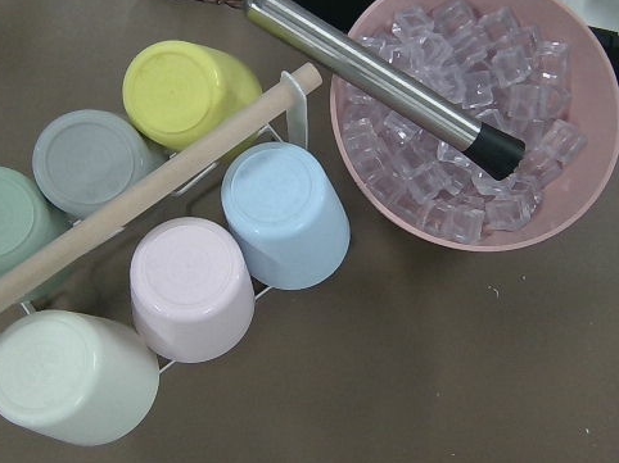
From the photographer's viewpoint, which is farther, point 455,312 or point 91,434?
point 455,312

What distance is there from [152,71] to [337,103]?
5.18 inches

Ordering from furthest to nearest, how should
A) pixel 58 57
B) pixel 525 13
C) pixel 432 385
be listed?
pixel 58 57 → pixel 432 385 → pixel 525 13

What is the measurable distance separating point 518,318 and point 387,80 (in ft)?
0.728

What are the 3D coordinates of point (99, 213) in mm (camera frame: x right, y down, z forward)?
(-103, -9, 298)

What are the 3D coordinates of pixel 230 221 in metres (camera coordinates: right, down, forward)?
(-0.042, -0.006, 0.318)

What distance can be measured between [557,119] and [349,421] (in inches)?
10.76

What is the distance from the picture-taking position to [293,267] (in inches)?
13.63

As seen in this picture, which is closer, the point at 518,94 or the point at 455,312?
the point at 518,94

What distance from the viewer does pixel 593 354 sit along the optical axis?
1.527 ft

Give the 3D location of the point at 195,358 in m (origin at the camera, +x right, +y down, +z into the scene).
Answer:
(-0.067, 0.075, 0.360)

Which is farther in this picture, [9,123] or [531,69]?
[9,123]

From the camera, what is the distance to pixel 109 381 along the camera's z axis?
315 millimetres

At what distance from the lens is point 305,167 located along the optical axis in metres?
0.317

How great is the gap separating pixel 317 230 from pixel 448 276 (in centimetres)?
18.5

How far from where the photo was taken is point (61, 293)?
46.7 cm

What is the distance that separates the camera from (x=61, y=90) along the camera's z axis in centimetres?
48.7

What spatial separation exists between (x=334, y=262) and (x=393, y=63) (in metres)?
0.149

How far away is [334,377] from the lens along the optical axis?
457 millimetres

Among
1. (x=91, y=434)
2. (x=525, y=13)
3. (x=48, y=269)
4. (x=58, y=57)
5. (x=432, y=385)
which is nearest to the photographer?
(x=48, y=269)

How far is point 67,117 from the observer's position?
0.314 m

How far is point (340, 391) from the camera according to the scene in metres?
0.456

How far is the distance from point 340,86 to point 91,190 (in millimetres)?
183
